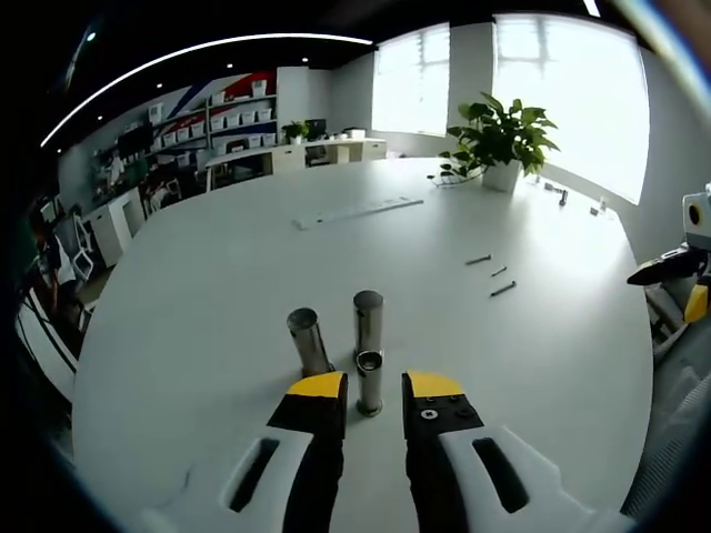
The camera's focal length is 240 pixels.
A string stretched from the surface at column 402, row 331 to the surface at column 202, row 309 would measure 225 millimeters.
A string stretched from the surface at column 401, row 240 to the surface at column 219, row 311 would measure 274 millimeters.
A string stretched from the surface at column 366, row 356 to the surface at column 227, row 339 would measure 157 millimeters.
Of the two, the surface at column 366, row 356 and the surface at column 219, row 311, the farther is the surface at column 219, row 311.
The depth of the surface at column 401, row 240 is 361 millimeters.
The scene depth at the surface at column 227, row 339 is 192 millimeters.
Relative to the camera, the surface at column 557, row 290 sits at a depth of 260 millimeters.
